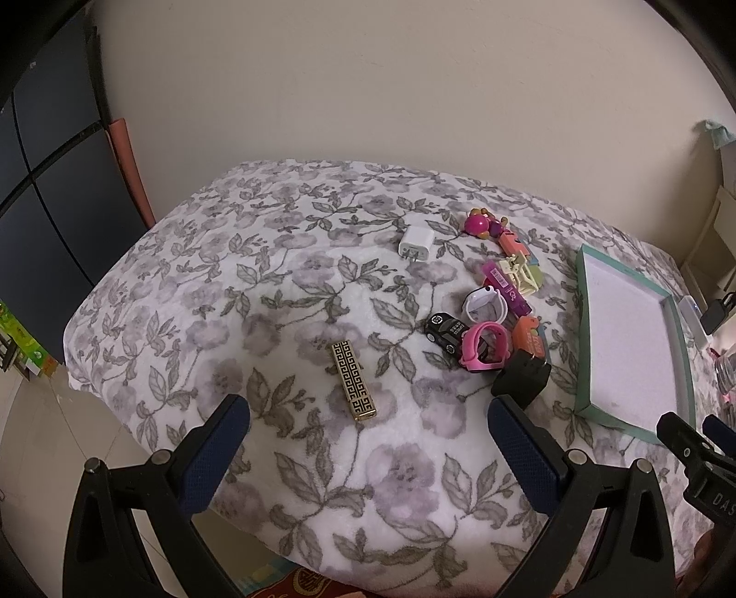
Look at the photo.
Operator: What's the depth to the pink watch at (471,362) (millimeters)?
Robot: 244 mm
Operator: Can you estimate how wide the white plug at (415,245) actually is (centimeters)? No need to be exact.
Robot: 4 cm
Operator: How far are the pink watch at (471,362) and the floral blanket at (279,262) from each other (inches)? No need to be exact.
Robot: 11 in
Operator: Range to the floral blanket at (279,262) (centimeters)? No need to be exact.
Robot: 39 cm
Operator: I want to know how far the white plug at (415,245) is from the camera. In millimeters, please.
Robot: 364 mm
